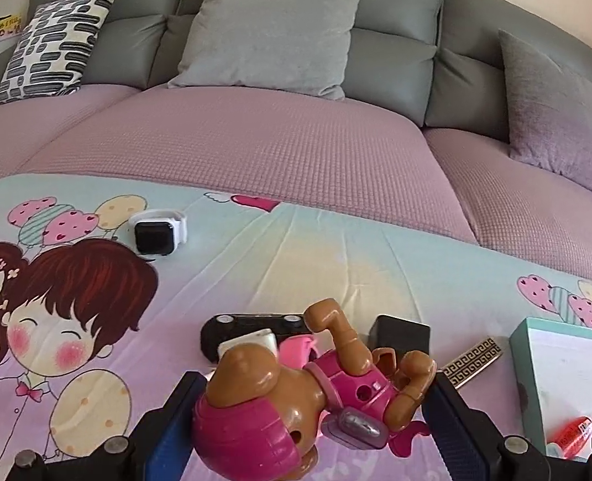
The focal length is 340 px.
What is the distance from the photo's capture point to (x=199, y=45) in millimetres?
679

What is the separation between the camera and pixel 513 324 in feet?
0.881

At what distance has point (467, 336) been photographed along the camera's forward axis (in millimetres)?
254

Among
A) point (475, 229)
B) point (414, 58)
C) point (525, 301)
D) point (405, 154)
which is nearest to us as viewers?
point (525, 301)

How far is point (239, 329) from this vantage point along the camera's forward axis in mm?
205

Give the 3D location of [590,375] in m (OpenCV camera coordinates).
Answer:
(0.289, 0.119, 0.219)

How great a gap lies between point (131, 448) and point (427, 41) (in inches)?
41.79

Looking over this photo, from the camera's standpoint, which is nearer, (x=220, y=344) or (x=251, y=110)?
(x=220, y=344)

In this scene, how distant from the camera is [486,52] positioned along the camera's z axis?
76.6 cm

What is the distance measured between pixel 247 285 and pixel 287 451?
0.653ft

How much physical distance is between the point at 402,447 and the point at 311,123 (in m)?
0.556

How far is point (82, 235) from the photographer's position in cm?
29.0

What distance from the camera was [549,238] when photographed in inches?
17.01

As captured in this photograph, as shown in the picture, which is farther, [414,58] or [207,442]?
[414,58]

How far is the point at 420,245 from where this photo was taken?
34.4cm

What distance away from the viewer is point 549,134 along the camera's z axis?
638 mm

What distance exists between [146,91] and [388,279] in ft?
2.443

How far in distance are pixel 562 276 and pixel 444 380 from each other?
1.286ft

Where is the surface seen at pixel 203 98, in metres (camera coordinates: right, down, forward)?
(-0.188, -0.293, 0.635)

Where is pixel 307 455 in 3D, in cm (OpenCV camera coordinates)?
(0.3, 6.6, 9.0)

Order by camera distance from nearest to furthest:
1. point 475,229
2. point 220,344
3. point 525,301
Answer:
point 220,344 → point 525,301 → point 475,229

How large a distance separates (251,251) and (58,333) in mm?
181

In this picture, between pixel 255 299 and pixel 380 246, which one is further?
pixel 380 246
